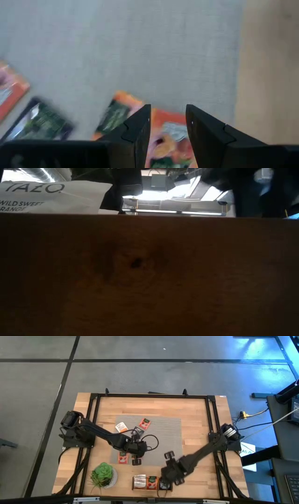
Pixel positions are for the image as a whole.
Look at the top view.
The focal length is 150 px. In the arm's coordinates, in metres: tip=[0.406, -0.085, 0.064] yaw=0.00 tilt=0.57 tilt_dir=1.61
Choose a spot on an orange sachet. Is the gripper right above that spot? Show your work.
Orange sachet: pixel (170, 135)
Spot straight below the gripper: (161, 114)
Offset right in the image ≈ 0.012 m
Offset up in the image ≈ -0.025 m
Image right, in the arm's axes = (cos(yaw), sin(yaw)) = (cos(0.00), sin(0.00)) = (1.000, 0.000)
Image up, in the arm's axes = (-sin(yaw), cos(yaw)) = (0.000, 1.000)
Move = offset right * image right + offset up * image up = 0.012 * (1.000, 0.000) + (-0.025) * (0.000, 1.000) = (0.012, -0.025) m
New position = tip + move = (0.406, -0.085) + (0.012, -0.025) = (0.418, -0.110) m
Length of the move = sqrt(0.012^2 + (-0.025)^2) = 0.028 m
Lined up (within 0.02 m)? 0.028 >= 0.02, so no
